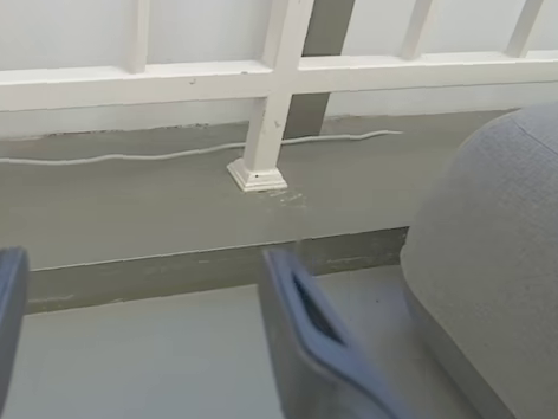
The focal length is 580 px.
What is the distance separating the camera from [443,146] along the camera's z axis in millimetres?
1126

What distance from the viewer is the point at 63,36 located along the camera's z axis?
2.911ft

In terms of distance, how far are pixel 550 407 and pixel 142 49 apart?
56.0 cm

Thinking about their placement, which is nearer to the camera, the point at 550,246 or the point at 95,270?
the point at 550,246

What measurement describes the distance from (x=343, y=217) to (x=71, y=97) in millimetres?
421

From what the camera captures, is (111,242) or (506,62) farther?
(506,62)

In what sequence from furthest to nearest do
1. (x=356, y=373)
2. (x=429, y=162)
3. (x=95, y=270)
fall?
(x=429, y=162) > (x=95, y=270) > (x=356, y=373)

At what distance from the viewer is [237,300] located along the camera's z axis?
31.13 inches

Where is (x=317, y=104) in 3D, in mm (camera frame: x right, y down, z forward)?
(63, -186, 1087)

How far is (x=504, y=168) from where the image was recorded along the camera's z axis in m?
0.614

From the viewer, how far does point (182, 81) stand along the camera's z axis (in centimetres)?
74.3

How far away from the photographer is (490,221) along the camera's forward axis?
0.615 m

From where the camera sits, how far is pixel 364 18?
3.523 feet

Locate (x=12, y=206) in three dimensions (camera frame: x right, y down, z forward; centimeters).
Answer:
(-36.1, -0.7, 73.8)

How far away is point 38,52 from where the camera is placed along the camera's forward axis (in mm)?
882

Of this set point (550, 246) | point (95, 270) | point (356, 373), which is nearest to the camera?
point (356, 373)

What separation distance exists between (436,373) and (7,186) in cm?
62.2

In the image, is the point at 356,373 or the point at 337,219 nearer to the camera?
the point at 356,373

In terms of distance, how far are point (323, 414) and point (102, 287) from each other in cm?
66.5

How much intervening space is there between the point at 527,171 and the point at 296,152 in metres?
0.467

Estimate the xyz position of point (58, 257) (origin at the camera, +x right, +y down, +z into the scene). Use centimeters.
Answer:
(-27.0, 5.9, 68.0)

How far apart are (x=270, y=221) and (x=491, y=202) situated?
0.988ft

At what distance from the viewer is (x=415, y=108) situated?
1227mm
